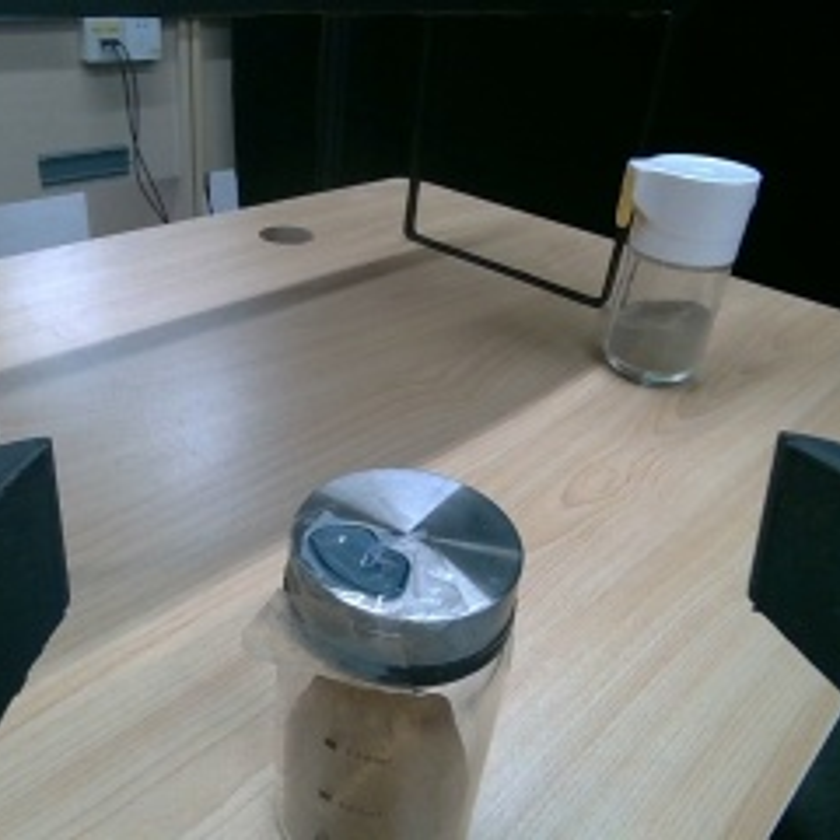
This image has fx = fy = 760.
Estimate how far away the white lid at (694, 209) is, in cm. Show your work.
Physical size ≈ 8.5 cm
Endpoints: (625, 193), (747, 223)
Apparent size = √((747 - 625)² + (223 - 193)²) = 126 px
Distance from the camera = focal length × physical size / apparent size = 760 × 8.5 / 126 = 51.3 cm
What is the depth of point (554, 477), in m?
0.438
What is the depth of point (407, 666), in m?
0.203
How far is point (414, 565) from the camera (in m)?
0.215
